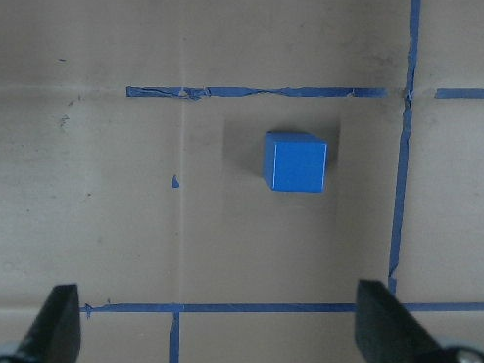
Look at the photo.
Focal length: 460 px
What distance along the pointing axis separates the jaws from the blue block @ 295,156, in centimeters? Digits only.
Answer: 26.3
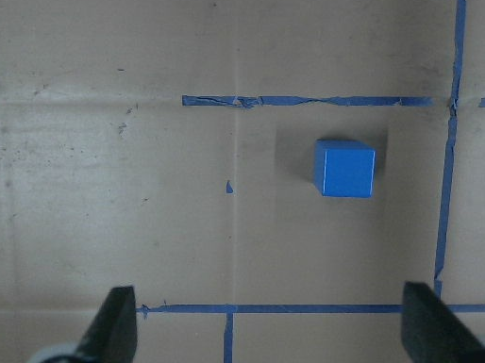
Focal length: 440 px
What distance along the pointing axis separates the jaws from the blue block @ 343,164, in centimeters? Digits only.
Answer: 26.4
